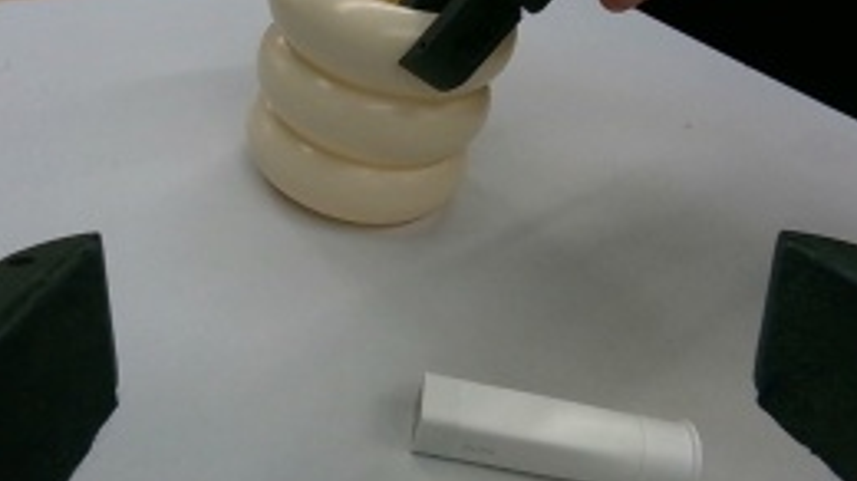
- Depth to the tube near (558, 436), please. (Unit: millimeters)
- 224 mm
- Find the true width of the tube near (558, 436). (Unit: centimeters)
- 2.5 cm
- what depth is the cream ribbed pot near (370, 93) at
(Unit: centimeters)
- 28.0 cm
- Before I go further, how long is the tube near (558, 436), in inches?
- 3.6 in
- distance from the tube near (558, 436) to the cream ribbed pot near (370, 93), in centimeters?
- 14.2 cm
